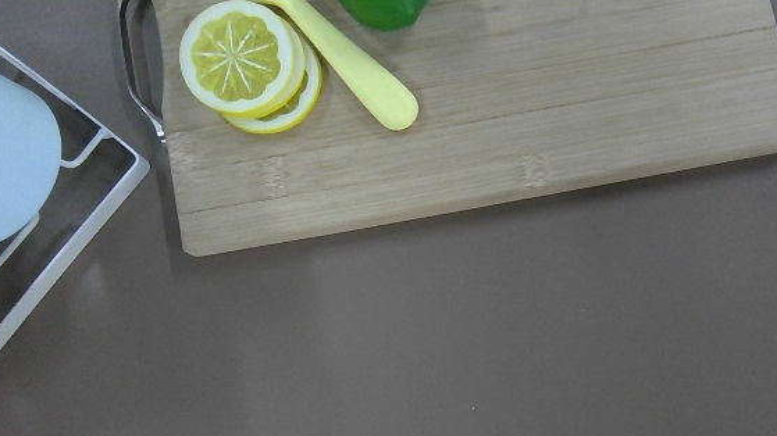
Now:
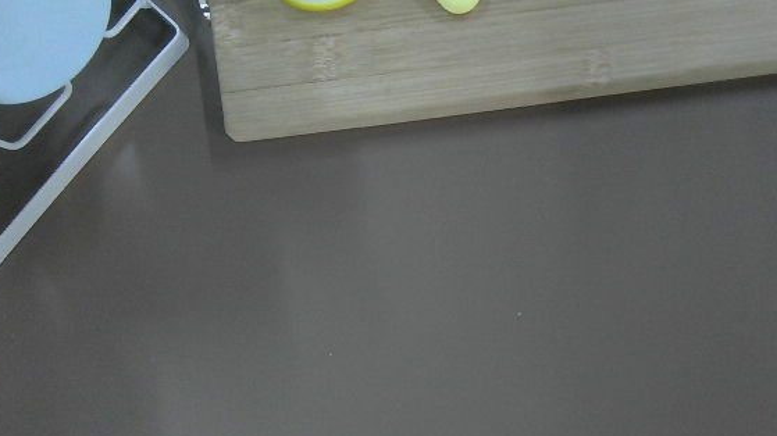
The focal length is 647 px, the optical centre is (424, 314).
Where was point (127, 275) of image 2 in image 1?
[93, 388]
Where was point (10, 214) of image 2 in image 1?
out of view
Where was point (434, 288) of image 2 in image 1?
[388, 387]
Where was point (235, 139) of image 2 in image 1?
[194, 255]
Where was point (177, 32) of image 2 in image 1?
[136, 159]
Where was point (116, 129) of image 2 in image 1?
[81, 250]
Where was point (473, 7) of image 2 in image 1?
[411, 123]
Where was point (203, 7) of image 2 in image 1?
[160, 135]
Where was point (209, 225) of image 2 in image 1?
[170, 337]
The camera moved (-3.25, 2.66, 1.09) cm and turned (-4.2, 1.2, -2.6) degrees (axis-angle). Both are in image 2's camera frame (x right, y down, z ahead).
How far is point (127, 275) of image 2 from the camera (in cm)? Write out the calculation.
Same point in image 1: (93, 388)
Lens distortion: small
Without the rotation = (93, 388) rotated by (4.2, -1.2, 2.6) degrees = (75, 325)
Disparity in x = 75 - 127 = -52 px
Pixels from centre = 75 - 424 = -349 px
Depth = (focal length · move right - pixels from centre · move ahead) / disparity = (647 · (-3.25) - (-349) · 1.09) / (-52) = (-2102.75 - (-380.41)) / (-52) = -1722.34 / (-52) = 33.1 cm
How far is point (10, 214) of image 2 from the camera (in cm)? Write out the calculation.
Same point in image 1: out of view, so can't triangulate
Depth by eye ≈ 32.4 cm
